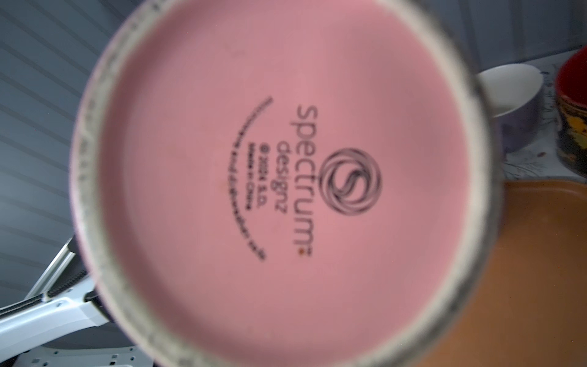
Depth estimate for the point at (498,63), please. Maybe 0.39m.
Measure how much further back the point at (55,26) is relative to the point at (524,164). Something like 0.22m.
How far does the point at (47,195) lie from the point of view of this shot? About 0.52m.
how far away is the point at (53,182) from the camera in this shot That's 0.53m.
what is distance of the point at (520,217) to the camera I'd say 0.26m.
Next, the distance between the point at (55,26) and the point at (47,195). About 0.39m apart.
